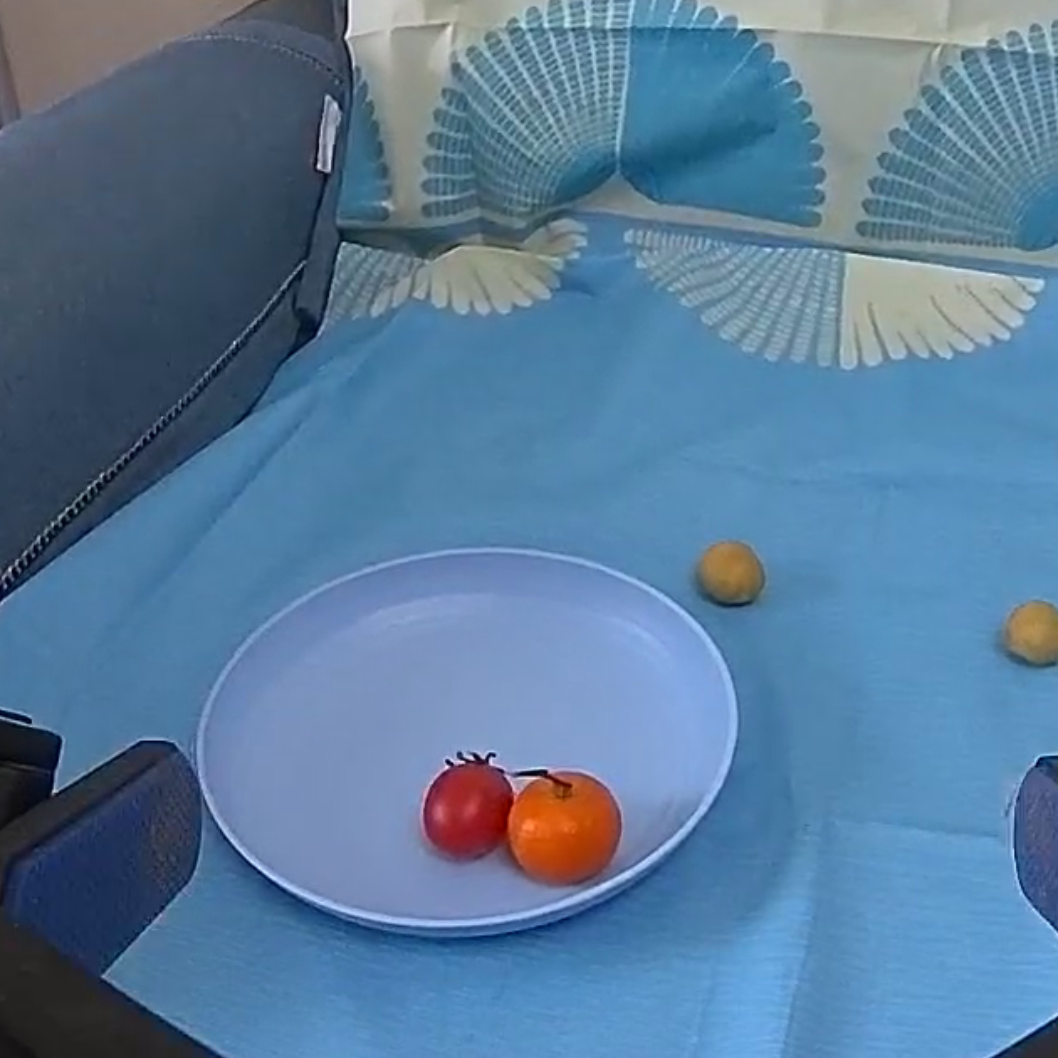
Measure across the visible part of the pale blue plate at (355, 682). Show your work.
Actual size ~ 19.4 cm
Edges: (195, 743), (736, 743)
Size in the image = 736 - 195 = 541 px
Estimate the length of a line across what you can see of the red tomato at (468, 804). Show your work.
Actual size ~ 3.5 cm
Edges: (468, 758), (468, 860)
Size in the image = 860 - 758 = 102 px
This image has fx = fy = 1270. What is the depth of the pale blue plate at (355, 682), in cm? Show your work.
Distance from the camera = focal length * actual size / size in the image = 1270 * 19.4 / 541 = 45.5 cm
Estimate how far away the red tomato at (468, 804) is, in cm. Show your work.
Distance from the camera = focal length * actual size / size in the image = 1270 * 3.5 / 102 = 43.6 cm
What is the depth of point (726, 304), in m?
0.731
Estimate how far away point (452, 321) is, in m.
0.747
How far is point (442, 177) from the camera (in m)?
0.796
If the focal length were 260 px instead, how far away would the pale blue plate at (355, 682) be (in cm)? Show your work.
Distance from the camera = focal length * actual size / size in the image = 260 * 19.4 / 541 = 9.3 cm
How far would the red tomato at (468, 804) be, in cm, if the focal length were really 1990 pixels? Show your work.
Distance from the camera = focal length * actual size / size in the image = 1990 * 3.5 / 102 = 68.3 cm
